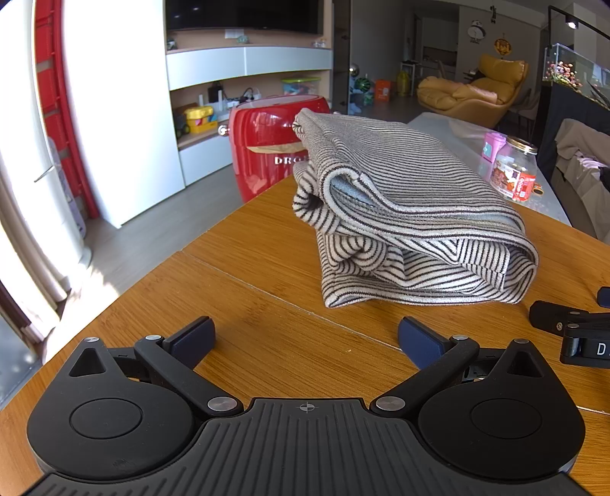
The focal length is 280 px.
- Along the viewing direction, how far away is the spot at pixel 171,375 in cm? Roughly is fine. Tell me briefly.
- It's roughly 7 cm from the lens.
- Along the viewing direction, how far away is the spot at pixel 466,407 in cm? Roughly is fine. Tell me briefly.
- It's roughly 5 cm from the lens.
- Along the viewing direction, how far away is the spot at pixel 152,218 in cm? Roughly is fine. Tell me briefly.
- It's roughly 128 cm from the lens.
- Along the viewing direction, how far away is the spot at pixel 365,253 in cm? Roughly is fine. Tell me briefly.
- It's roughly 16 cm from the lens.
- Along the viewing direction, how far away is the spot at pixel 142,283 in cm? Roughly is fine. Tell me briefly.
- It's roughly 19 cm from the lens.
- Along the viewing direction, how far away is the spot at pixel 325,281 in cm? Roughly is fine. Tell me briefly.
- It's roughly 18 cm from the lens.
